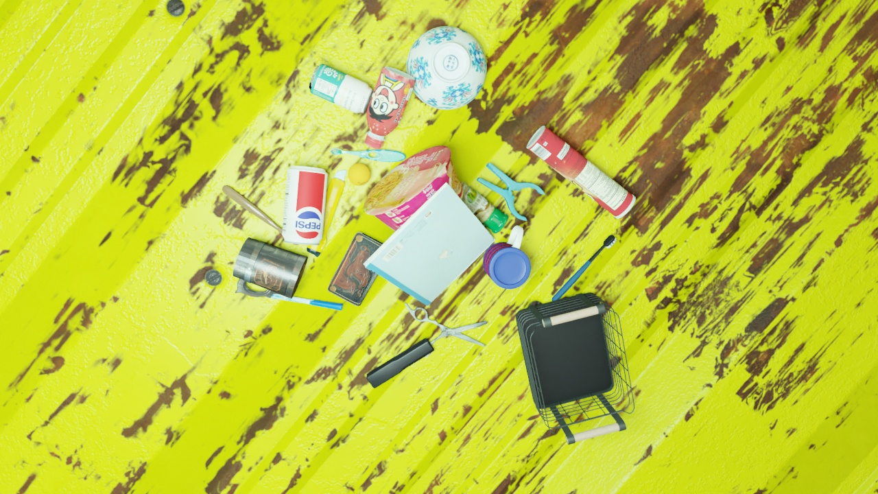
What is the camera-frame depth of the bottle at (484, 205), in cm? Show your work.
Edge pixels: (462, 192), (504, 226)
Real size across the view ≈ 9.9 cm
Size in pixels = sqrt((504 - 462)^2 + (226 - 192)^2) = 54 px
Focal length ≈ 630 px
Distance from the camera = focal length * real size / size in pixels = 630 * 9.9 / 54 = 115.5 cm
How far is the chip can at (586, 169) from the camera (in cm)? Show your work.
Edge pixels: (532, 135), (629, 211)
Real size across the view ≈ 22.3 cm
Size in pixels = sqrt((629 - 532)^2 + (211 - 135)^2) = 123 px
Distance from the camera = focal length * real size / size in pixels = 630 * 22.3 / 123 = 114.2 cm
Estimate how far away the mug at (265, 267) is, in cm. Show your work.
Edge pixels: (237, 257), (299, 278)
Real size across the view ≈ 11.7 cm
Size in pixels = sqrt((299 - 237)^2 + (278 - 257)^2) = 65 px
Distance from the camera = focal length * real size / size in pixels = 630 * 11.7 / 65 = 113.4 cm
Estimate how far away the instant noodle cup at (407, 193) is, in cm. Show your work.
Edge pixels: (364, 211), (452, 166)
Real size across the view ≈ 17.0 cm
Size in pixels = sqrt((452 - 364)^2 + (211 - 166)^2) = 99 px
Distance from the camera = focal length * real size / size in pixels = 630 * 17.0 / 99 = 108.2 cm
